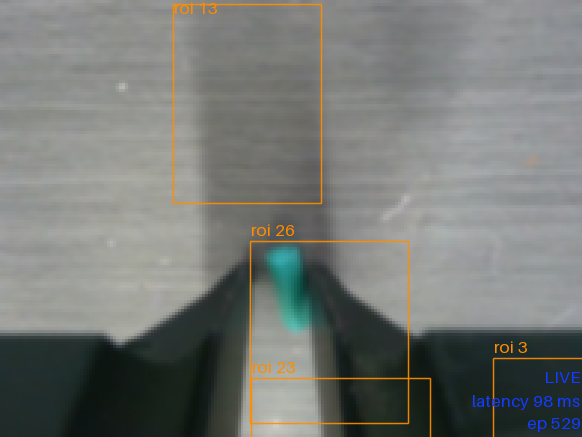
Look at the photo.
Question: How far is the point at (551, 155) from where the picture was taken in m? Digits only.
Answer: 0.133

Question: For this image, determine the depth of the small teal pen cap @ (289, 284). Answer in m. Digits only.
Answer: 0.143

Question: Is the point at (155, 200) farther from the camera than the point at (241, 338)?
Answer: Yes.

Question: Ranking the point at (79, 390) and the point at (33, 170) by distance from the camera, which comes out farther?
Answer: point at (33, 170)

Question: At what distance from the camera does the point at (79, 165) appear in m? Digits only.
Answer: 0.138

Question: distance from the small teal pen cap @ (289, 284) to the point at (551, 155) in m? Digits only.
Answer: 0.100

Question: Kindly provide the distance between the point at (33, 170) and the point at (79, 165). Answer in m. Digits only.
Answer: 0.018

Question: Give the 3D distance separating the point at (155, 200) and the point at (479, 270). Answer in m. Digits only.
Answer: 0.123

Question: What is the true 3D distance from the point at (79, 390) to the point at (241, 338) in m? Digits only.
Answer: 0.083

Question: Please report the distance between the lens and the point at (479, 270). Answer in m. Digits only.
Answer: 0.148

